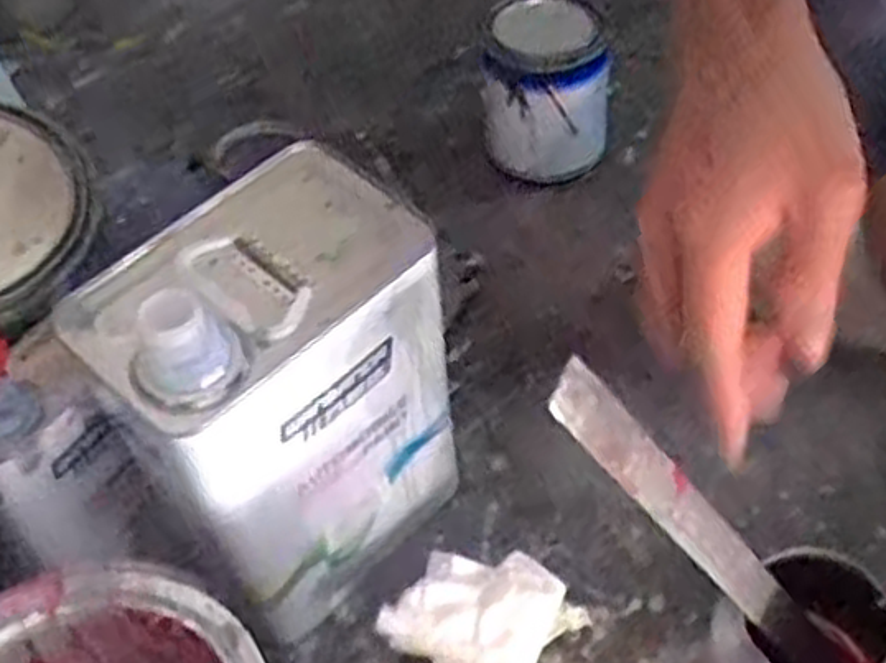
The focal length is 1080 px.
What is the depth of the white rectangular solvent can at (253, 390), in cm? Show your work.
Opposite edges: (192, 209), (413, 528)
Actual size ~ 21.6 cm
Size in pixels = sqrt((413 - 192)**2 + (528 - 209)**2) = 388 px
Depth = focal length * actual size / size in pixels = 1080 * 21.6 / 388 = 60.1 cm
